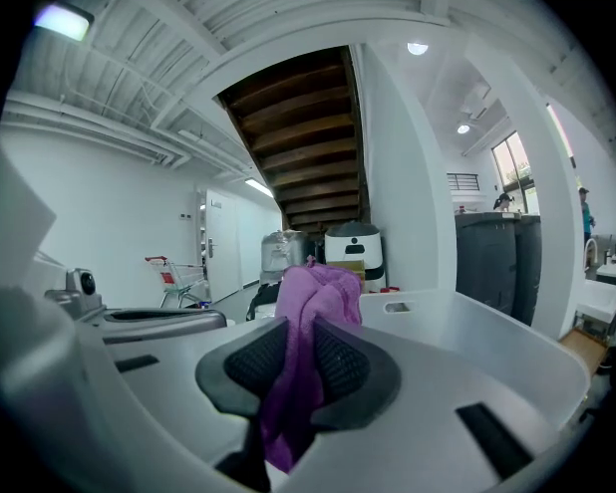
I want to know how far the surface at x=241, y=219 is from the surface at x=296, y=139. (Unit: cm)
238.2 centimetres.
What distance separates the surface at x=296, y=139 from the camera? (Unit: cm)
146.0 centimetres.
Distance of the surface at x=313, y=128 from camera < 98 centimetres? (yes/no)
No.
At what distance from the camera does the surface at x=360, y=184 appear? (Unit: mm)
1833 millimetres.
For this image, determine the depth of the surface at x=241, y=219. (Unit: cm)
328.6 centimetres.
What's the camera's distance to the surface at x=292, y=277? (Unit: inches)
5.0 inches.
